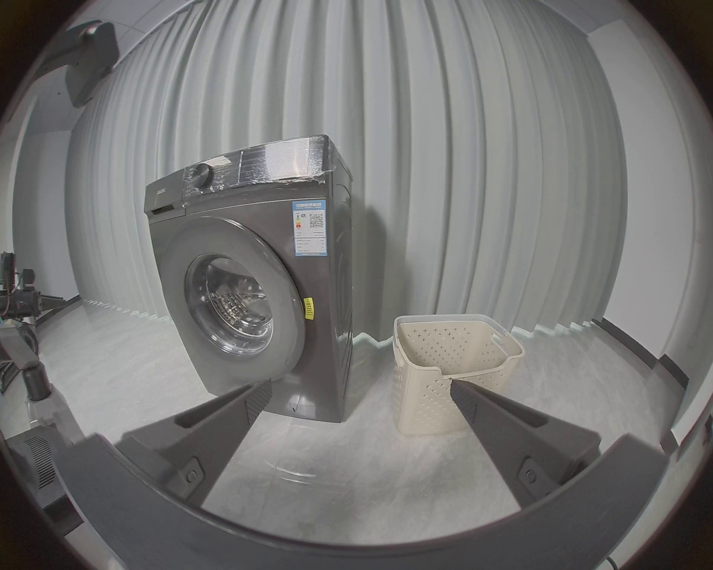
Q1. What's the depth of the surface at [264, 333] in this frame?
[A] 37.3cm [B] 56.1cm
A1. [B]

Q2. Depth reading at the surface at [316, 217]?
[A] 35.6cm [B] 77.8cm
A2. [A]

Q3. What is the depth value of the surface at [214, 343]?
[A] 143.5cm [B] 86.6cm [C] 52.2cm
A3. [C]

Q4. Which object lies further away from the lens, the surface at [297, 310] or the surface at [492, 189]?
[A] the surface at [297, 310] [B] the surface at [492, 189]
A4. [B]

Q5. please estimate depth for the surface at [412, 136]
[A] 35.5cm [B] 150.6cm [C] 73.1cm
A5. [C]

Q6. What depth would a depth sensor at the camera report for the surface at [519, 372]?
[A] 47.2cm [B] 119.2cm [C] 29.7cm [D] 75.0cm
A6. [D]

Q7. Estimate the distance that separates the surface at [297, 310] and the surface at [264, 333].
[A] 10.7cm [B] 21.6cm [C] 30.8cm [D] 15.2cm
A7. [B]

